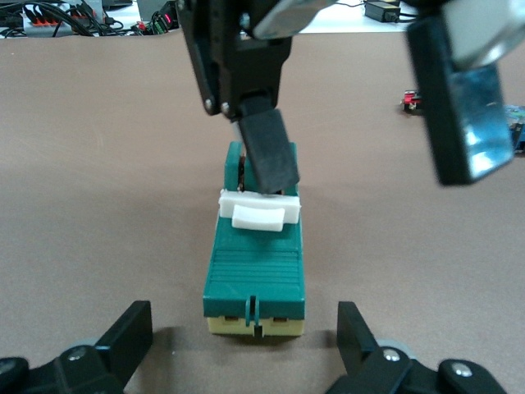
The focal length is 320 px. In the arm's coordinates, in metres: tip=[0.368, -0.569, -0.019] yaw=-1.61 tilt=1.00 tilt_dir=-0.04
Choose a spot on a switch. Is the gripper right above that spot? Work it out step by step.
Switch: at (256, 263)
Spot straight below the gripper: (245, 320)
Offset right in the picture: about 0.007 m
Offset up in the picture: about 0.006 m
Picture right, in the arm's axes = (cos(yaw), sin(yaw)) = (cos(-1.61), sin(-1.61)) = (-0.039, -0.999)
Picture up, in the arm's axes = (-sin(yaw), cos(yaw)) = (0.999, -0.039)
Move = offset right * picture right + offset up * picture up = 0.007 * (-0.039, -0.999) + 0.006 * (0.999, -0.039) = (0.006, -0.007) m
New position = tip + move = (0.368, -0.569) + (0.006, -0.007) = (0.374, -0.576) m
Length of the move = sqrt(0.006^2 + (-0.007)^2) = 0.009 m
Lined up (within 0.02 m)? 0.009 < 0.02, so yes
